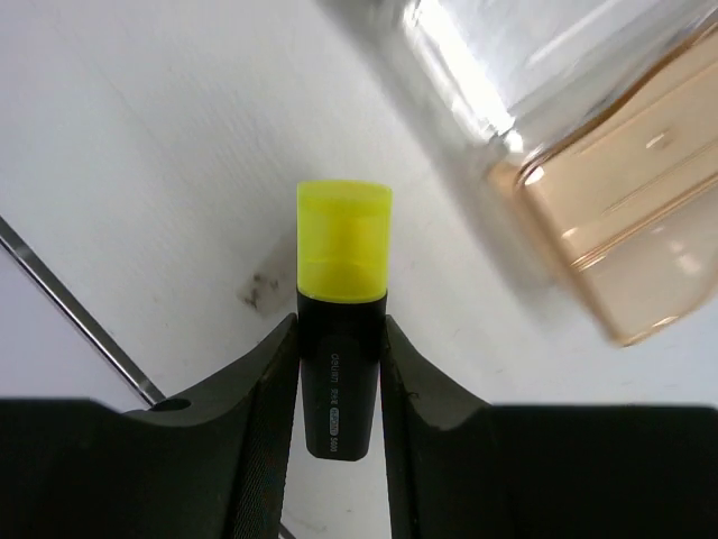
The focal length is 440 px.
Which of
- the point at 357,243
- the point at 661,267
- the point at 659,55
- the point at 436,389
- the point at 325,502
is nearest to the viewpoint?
the point at 436,389

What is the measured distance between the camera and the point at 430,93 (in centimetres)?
20.3

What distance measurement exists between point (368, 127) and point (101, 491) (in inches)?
7.68

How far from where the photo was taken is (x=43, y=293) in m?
0.237

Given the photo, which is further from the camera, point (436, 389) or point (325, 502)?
point (325, 502)

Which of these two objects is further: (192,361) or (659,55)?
(192,361)

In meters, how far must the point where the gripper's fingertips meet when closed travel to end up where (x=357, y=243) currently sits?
0.036

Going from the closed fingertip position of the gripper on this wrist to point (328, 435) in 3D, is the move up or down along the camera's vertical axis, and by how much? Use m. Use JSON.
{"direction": "down", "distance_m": 0.037}

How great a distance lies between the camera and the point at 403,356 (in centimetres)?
10.7

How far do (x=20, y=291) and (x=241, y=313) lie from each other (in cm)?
12.2

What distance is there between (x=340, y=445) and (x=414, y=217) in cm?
11.6

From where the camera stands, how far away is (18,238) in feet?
0.756

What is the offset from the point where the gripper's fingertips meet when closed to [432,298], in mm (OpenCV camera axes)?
(45, -5, 81)

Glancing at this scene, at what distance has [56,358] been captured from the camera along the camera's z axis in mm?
247

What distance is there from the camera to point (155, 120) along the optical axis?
211 millimetres

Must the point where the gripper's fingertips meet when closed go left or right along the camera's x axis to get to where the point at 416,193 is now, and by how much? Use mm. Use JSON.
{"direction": "right", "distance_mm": 35}

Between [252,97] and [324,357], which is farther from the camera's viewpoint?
[252,97]

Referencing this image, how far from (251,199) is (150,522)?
189 millimetres

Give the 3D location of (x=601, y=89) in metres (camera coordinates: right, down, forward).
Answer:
(0.111, -0.086, 0.200)

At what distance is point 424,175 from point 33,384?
25.1 cm

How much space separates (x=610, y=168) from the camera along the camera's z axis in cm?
20.9

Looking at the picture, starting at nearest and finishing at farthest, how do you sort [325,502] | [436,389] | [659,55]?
[436,389] < [659,55] < [325,502]

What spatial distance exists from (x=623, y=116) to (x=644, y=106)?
0.40 inches

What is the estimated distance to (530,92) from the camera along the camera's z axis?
7.93 inches

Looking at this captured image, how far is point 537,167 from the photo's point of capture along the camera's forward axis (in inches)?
8.28

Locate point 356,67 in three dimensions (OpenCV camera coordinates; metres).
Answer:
(-0.001, -0.096, 0.202)

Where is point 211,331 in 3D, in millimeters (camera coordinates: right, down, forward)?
(-81, 30, 240)
